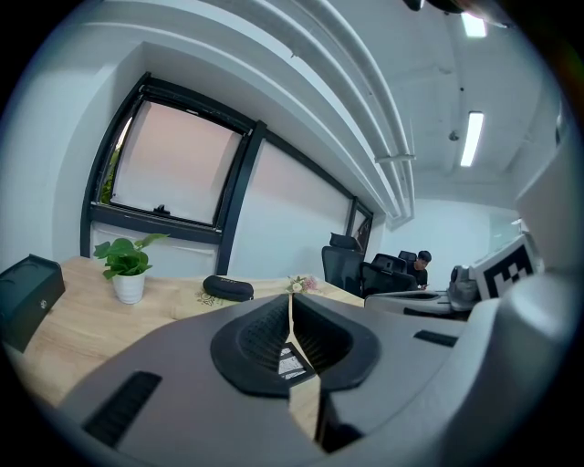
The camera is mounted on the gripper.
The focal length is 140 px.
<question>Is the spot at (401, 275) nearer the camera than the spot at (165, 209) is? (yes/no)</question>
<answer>No</answer>
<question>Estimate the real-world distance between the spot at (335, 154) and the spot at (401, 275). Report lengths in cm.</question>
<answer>120.9</answer>
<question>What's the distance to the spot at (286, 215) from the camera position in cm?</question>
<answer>127.3</answer>
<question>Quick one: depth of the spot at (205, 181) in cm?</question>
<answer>85.3</answer>
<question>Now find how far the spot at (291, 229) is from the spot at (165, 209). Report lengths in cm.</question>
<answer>105.3</answer>
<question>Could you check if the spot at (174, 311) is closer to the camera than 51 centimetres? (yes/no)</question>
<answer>Yes</answer>
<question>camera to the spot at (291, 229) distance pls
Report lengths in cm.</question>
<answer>134.2</answer>
